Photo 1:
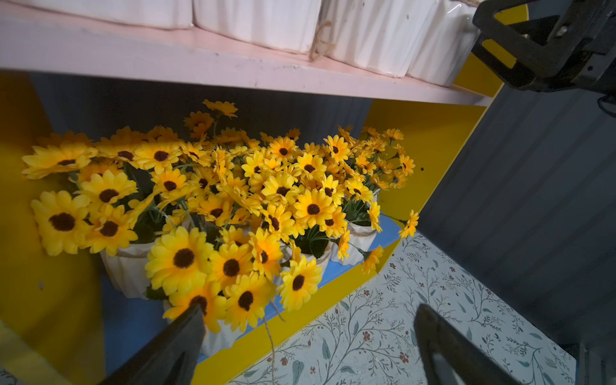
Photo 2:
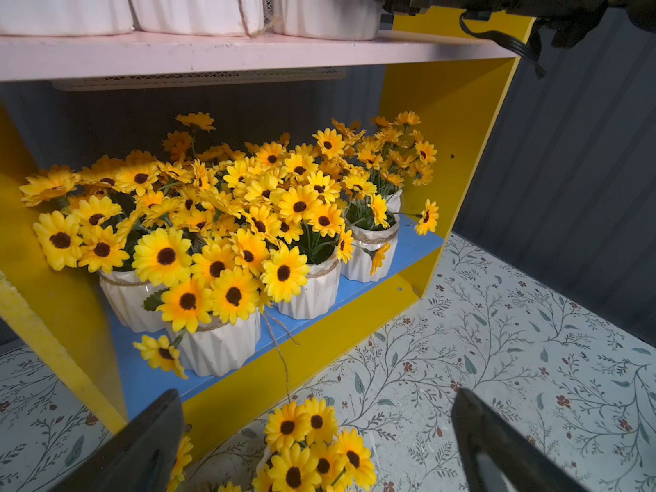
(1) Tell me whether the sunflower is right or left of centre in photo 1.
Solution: Left.
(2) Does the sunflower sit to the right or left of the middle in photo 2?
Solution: Left.
